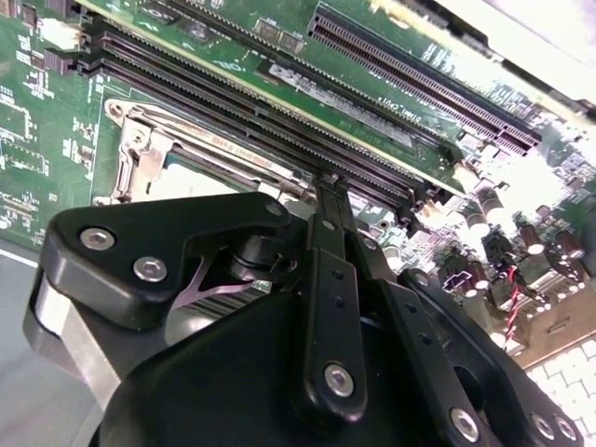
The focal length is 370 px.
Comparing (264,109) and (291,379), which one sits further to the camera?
(264,109)

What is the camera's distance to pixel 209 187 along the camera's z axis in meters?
0.161

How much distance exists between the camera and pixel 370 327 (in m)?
0.092

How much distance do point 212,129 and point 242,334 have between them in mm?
100

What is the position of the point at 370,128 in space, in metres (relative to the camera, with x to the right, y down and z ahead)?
(0.024, -0.030, 0.119)

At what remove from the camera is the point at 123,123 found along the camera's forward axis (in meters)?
0.150

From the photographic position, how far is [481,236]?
158mm

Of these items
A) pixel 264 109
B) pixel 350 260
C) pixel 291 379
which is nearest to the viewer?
pixel 291 379

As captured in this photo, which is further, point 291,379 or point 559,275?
point 559,275

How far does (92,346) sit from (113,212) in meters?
0.029

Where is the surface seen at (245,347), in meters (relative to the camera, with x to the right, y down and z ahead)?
(-0.010, 0.024, 0.070)

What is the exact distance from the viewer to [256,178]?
15.9 cm

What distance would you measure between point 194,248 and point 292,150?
71 mm

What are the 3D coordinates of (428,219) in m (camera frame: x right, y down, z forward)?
(0.052, -0.001, 0.144)

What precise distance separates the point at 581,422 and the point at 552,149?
0.105 meters

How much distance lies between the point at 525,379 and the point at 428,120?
9.1 centimetres

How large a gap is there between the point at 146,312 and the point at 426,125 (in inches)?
4.64

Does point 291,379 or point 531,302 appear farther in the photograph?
point 531,302

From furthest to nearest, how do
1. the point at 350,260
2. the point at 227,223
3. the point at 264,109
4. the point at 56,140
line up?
the point at 56,140 → the point at 264,109 → the point at 350,260 → the point at 227,223

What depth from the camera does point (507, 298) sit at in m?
0.172

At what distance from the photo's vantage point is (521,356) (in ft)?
0.561

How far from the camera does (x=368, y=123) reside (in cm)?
12.0

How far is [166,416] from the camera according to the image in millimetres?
53
